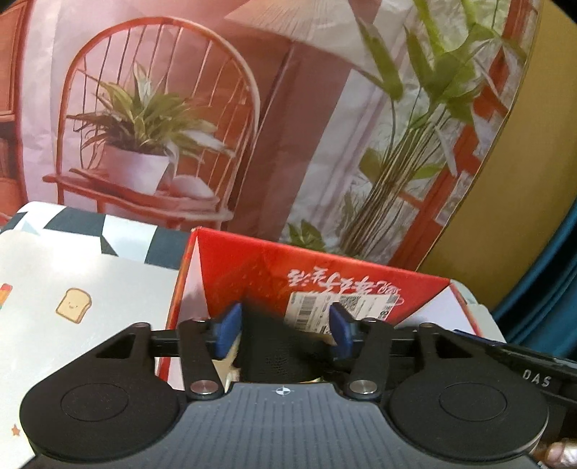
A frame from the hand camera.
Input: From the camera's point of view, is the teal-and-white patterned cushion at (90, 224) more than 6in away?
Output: Yes
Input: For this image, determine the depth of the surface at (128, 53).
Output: Approximately 31.2cm
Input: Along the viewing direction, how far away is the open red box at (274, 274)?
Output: Approximately 25.0cm
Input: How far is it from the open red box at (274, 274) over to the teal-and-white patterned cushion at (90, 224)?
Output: Approximately 31.5cm
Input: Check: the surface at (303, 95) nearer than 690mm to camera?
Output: Yes
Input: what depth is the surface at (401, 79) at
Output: Approximately 38.7cm
